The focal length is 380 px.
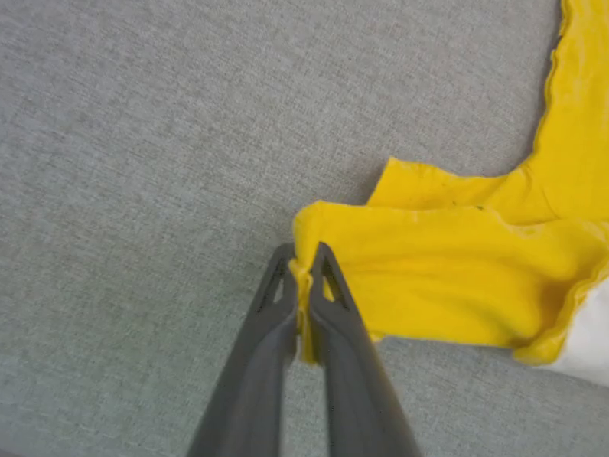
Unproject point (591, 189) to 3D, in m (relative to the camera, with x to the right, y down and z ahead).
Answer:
(0.128, -0.017, 0.168)

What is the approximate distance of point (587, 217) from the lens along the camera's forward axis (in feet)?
0.54

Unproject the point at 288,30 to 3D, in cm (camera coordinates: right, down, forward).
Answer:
(-0.6, -7.4, 13.8)

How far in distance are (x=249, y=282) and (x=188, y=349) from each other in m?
0.03

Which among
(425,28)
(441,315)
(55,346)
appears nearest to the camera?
(55,346)

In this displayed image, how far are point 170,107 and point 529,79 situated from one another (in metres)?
0.16

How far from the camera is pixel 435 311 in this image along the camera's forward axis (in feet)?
0.43

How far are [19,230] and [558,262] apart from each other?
0.605ft

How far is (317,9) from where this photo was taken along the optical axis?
0.14 meters

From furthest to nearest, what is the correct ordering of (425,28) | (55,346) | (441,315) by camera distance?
(425,28) > (441,315) > (55,346)

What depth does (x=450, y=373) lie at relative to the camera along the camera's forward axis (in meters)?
0.14

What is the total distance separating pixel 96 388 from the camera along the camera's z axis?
112mm

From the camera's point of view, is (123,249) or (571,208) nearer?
(123,249)

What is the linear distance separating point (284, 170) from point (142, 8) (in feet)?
0.24

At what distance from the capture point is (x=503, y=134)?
16.1 centimetres

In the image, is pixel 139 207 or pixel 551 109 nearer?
pixel 139 207

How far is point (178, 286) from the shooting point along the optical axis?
4.70 inches

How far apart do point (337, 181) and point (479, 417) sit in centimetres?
10.9

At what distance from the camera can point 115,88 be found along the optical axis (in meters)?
0.12

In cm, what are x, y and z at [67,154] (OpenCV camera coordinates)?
(-7.3, -2.3, 11.2)

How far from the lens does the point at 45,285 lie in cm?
10.8

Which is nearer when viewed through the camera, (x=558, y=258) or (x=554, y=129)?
(x=558, y=258)

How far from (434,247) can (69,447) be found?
0.13 m
